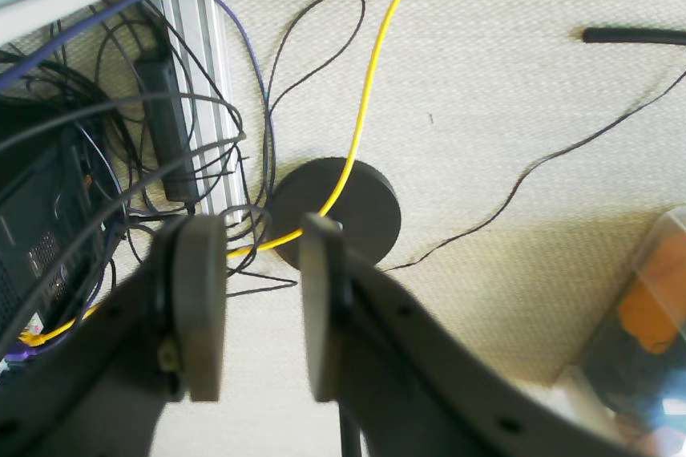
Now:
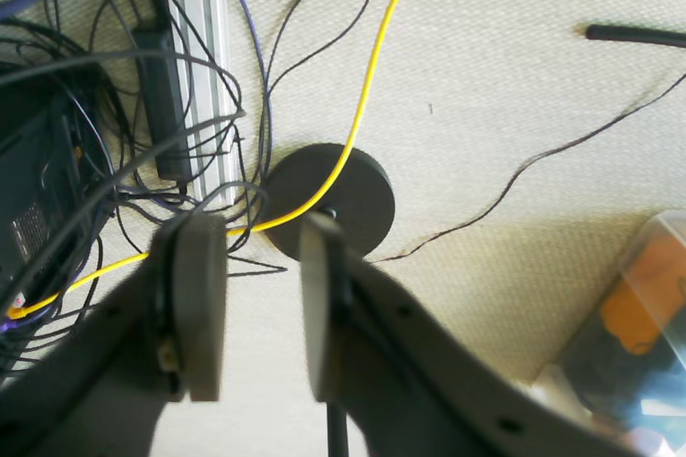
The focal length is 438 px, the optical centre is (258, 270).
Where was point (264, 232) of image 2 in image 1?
[273, 249]
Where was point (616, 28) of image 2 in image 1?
[613, 30]
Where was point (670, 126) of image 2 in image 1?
[675, 122]
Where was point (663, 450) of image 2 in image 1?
[685, 449]
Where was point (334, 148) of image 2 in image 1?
[337, 162]
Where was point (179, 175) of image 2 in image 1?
[187, 196]
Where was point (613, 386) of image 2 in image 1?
[634, 386]
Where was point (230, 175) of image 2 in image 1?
[236, 197]
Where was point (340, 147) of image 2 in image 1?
[342, 160]
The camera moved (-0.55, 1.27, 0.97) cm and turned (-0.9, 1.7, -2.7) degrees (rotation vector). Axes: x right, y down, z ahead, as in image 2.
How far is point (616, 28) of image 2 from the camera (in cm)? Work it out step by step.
Same point in image 1: (613, 30)
Lens distortion: small
With the camera's turn undone = (613, 30) rotated by (0.9, -1.7, 2.7) degrees = (606, 43)
Shift in y = 43 − 28 = 15 px
Pixels from centre = 43 − 270 = -227 px
Depth = (focal length × move down − pixels from centre × move ahead) ÷ shift = (438 × 1.27 − (-227) × 0.97) ÷ 15 = (556.26 − (-220.19)) ÷ 15 = 776.45 ÷ 15 = 51.8 cm
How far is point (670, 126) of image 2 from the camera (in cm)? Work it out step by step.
Same point in image 1: (675, 122)
Lens distortion: small
With the camera's turn undone = (675, 122) rotated by (0.9, -1.7, 2.7) degrees = (659, 138)
Shift in y = 138 − 126 = 12 px
Pixels from centre = 138 − 270 = -132 px
Depth = (focal length × move down − pixels from centre × move ahead) ÷ shift = (438 × 1.27 − (-132) × 0.97) ÷ 12 = (556.26 − (-128.04)) ÷ 12 = 684.3 ÷ 12 = 57.0 cm
